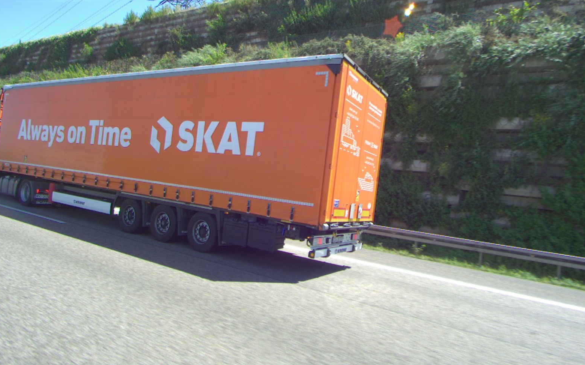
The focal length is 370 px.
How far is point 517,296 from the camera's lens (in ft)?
26.2

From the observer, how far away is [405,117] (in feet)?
24.4

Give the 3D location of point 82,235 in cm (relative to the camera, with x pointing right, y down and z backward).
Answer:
(-487, 118, -861)

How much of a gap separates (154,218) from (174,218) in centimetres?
73

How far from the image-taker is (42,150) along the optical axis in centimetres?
1203

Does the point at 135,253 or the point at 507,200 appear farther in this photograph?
the point at 507,200

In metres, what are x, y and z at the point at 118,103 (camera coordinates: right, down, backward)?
(-4.64, -2.02, -10.04)

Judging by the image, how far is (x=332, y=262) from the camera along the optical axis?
8.90m

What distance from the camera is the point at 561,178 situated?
44.7 feet

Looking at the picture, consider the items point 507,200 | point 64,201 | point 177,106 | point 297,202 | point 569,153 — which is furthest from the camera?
point 507,200

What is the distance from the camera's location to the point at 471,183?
14.4 meters

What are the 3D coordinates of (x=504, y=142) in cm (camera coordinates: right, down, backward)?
(816, -146, -1424)

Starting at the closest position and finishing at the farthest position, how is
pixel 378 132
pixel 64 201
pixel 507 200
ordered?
pixel 378 132 → pixel 64 201 → pixel 507 200

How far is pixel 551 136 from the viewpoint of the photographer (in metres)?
13.3

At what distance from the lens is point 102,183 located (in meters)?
10.2

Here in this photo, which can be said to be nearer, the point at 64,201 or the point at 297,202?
the point at 297,202

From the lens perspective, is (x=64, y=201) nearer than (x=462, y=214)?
Yes

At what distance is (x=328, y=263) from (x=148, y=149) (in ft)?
17.0

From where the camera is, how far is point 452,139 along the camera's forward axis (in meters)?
15.2

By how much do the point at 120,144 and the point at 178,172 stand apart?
2371 mm

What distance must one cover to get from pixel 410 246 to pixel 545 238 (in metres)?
4.43

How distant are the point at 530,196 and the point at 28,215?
652 inches

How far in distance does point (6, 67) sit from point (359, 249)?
6409 cm
